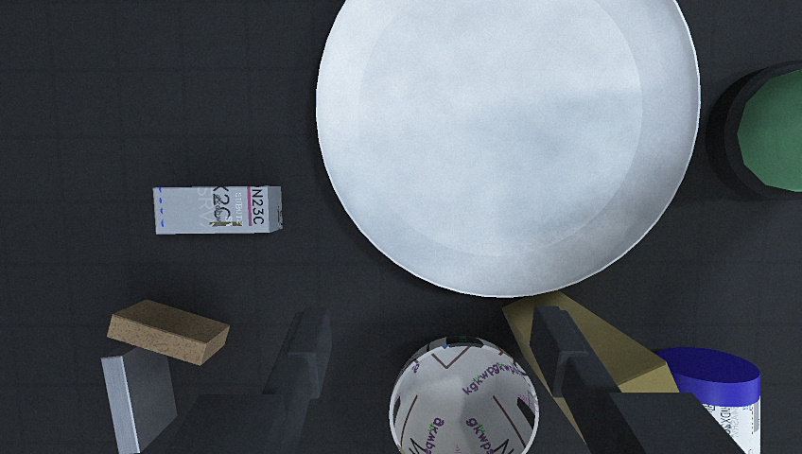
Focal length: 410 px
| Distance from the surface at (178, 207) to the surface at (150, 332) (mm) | 82 mm |
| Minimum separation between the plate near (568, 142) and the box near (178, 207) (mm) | 38 mm |
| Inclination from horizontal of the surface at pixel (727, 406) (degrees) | 12° |
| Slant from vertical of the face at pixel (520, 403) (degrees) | 17° |
